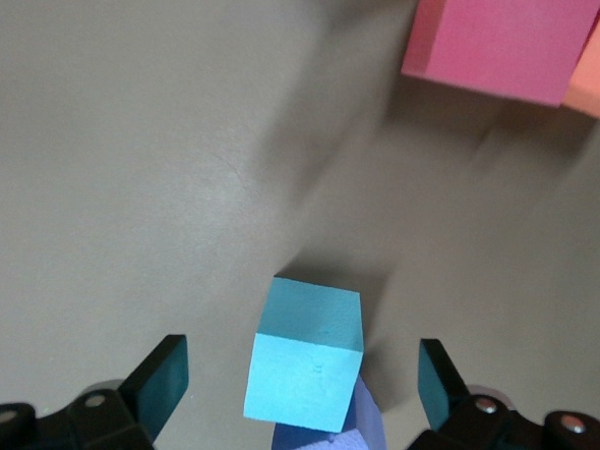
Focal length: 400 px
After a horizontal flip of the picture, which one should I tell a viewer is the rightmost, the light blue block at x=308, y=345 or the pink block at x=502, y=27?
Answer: the light blue block
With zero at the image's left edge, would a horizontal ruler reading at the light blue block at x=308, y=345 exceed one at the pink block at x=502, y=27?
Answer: no
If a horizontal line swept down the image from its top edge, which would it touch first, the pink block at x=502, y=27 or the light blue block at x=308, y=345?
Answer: the pink block
